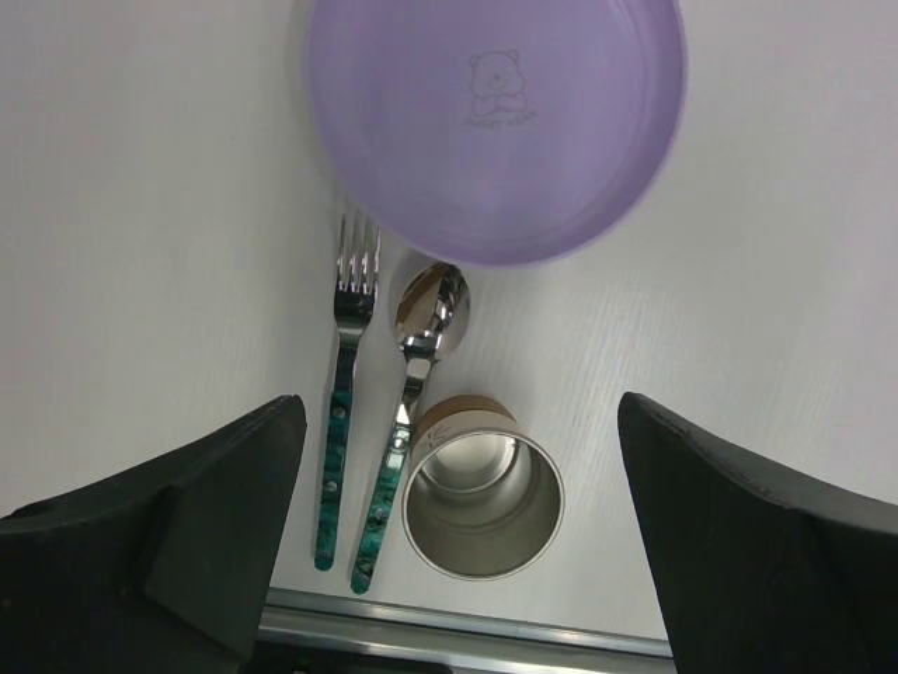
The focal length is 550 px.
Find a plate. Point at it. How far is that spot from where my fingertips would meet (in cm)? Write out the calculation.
Where the fingertips would meet: at (459, 408), depth: about 14.9 cm
Plate: at (497, 129), depth: about 30.6 cm
Ahead = object depth - fingertip depth = 30.6 - 14.9 = 15.7 cm
Right of the fingertips: about 2.2 cm
Down from the fingertips: about -13.6 cm
Straight-line distance = sqrt(ahead^2 + right^2 + down^2) = sqrt(15.7^2 + 2.2^2 + (-13.6)^2) = 20.9 cm
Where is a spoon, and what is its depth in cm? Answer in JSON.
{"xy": [435, 305], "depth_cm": 30.0}
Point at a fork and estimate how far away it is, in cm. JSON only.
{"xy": [359, 235], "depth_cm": 31.0}
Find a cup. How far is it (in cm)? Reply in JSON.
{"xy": [484, 490], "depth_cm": 33.3}
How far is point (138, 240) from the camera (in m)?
0.30
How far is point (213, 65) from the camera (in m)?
0.29
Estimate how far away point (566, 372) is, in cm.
33.3
